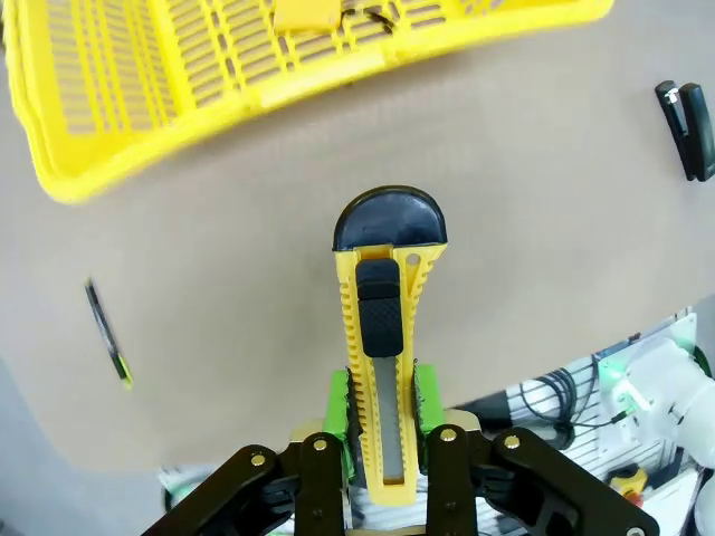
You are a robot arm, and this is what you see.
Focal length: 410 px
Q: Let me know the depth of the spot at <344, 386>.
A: 13.2 cm.
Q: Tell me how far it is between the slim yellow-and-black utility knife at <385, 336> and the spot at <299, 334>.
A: 29.7 cm.
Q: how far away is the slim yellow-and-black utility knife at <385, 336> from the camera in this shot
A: 12.6 cm.
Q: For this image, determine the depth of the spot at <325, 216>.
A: 37.8 cm.
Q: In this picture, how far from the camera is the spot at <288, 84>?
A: 17.6 cm.
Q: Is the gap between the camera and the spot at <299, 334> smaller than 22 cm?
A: No.
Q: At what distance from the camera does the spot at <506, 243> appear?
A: 38.5 cm.
